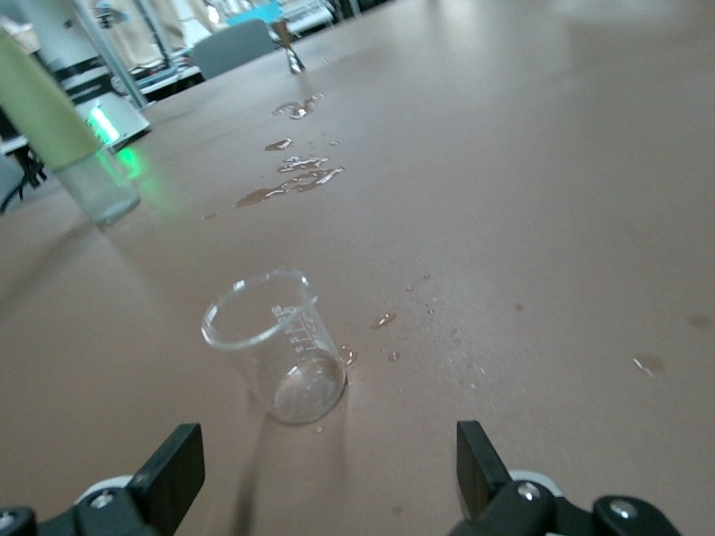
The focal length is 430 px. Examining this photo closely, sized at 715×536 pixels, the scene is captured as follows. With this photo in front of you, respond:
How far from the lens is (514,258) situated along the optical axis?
25.4cm

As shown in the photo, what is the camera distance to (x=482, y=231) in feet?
0.938

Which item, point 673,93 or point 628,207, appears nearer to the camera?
point 628,207

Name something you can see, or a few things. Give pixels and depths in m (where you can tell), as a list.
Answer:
- yellow-green bottle (68, 135): 0.528 m
- small clear glass beaker (278, 345)

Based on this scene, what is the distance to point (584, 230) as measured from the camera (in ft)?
0.829

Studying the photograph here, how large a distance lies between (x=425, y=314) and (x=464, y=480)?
11.3 cm

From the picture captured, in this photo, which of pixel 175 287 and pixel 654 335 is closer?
pixel 654 335

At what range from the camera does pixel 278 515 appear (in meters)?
0.179

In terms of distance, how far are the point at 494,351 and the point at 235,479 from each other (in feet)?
0.446

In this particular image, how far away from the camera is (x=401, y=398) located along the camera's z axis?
204 millimetres

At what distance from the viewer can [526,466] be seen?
162mm

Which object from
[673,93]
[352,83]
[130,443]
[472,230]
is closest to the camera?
[130,443]

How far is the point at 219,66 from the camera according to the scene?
2.357 metres

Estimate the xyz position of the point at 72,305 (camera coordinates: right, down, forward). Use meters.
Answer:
(-0.278, 0.035, 0.414)

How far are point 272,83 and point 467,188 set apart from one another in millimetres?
873

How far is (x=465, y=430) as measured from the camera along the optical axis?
139mm

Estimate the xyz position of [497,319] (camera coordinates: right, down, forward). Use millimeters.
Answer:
(71, 26, 222)

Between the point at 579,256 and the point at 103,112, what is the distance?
1.110m
